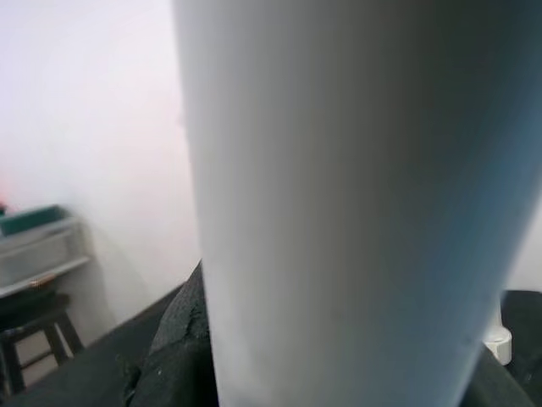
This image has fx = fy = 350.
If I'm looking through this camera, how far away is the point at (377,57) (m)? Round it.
0.05 m
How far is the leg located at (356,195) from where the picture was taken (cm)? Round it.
5 cm
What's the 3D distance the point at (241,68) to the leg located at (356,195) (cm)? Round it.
3 cm
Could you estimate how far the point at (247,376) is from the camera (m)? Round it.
0.06 m
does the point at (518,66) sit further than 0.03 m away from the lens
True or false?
true
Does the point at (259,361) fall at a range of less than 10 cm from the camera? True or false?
true
